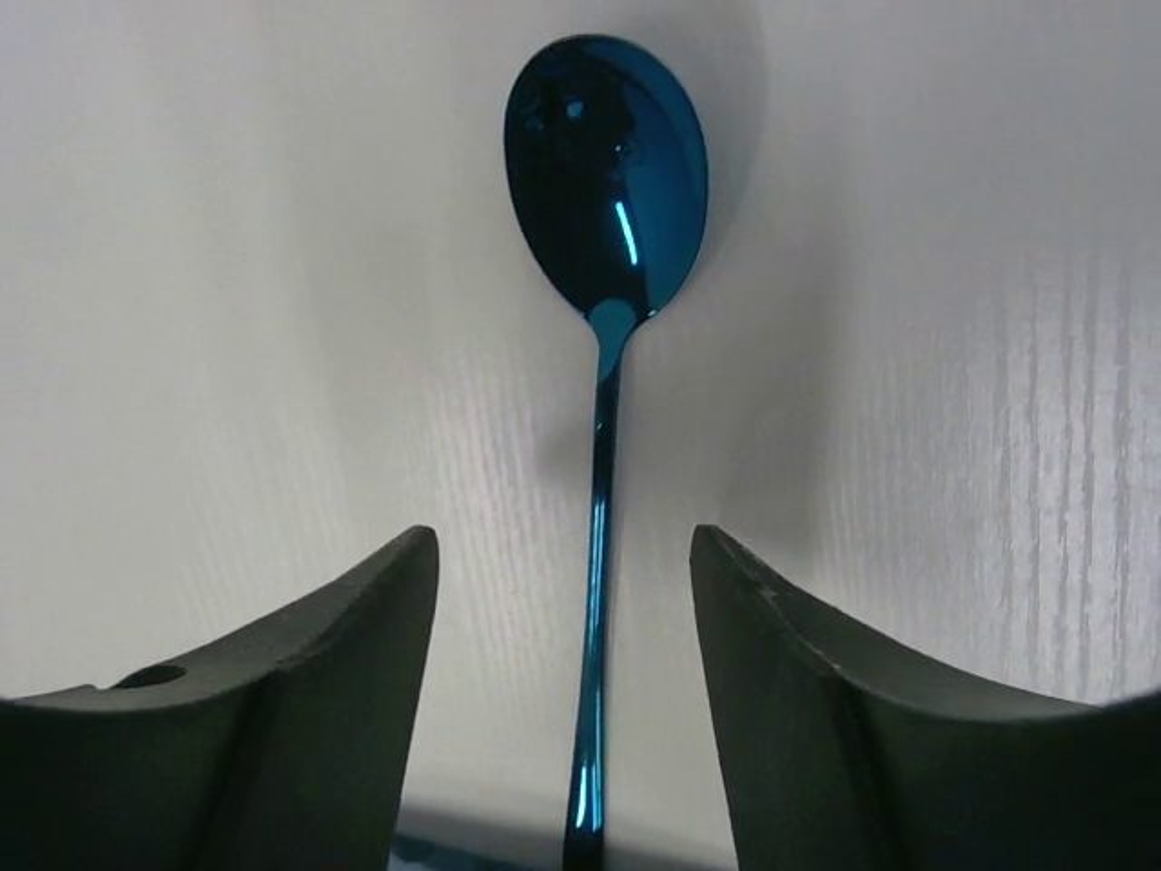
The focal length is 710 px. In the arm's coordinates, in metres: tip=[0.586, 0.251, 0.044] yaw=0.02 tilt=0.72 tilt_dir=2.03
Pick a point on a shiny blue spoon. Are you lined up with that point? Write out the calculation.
Shiny blue spoon: at (603, 131)
Going straight down, the gripper lands at: (587, 515)
Gap right in the picture: about 0.009 m
Gap up in the picture: about 0.078 m
Picture right, in the arm's axes = (cos(yaw), sin(yaw)) = (cos(0.02), sin(0.02)) = (1.000, 0.020)
Picture up, in the arm's axes = (-sin(yaw), cos(yaw)) = (-0.020, 1.000)
Move = gap right * picture right + gap up * picture up = 0.009 * (1.000, 0.020) + 0.078 * (-0.020, 1.000) = (0.007, 0.078) m
New position = tip + move = (0.586, 0.251) + (0.007, 0.078) = (0.593, 0.329) m
Length of the move = sqrt(0.007^2 + 0.078^2) = 0.078 m
Lined up (within 0.02 m)? 0.078 >= 0.02, so no
